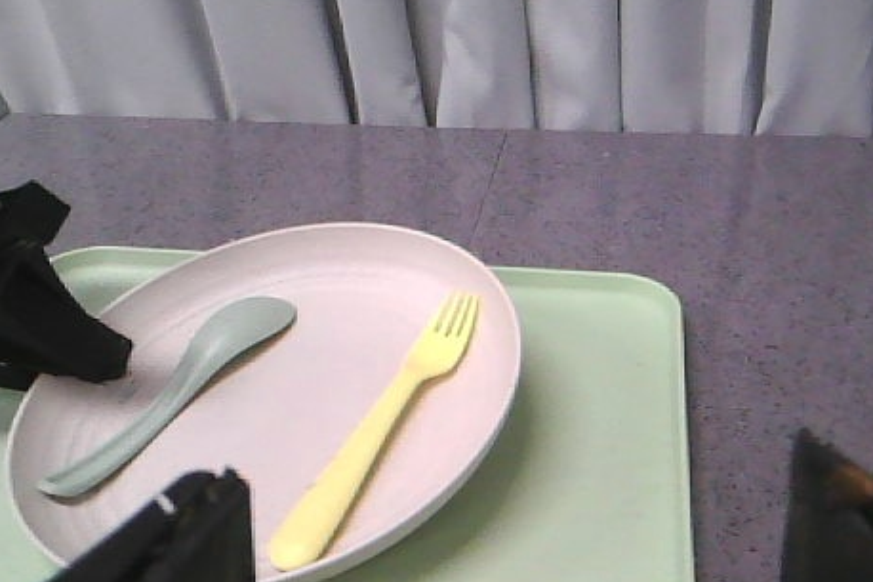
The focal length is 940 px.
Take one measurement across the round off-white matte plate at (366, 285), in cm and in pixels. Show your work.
Real size ~ 23.0 cm
Edges: (30, 534), (505, 295)
Size in the image = sqrt((505 - 30)**2 + (534 - 295)**2) = 532 px
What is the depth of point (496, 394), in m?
0.434
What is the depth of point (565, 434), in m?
0.433
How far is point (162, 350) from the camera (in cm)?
48.2
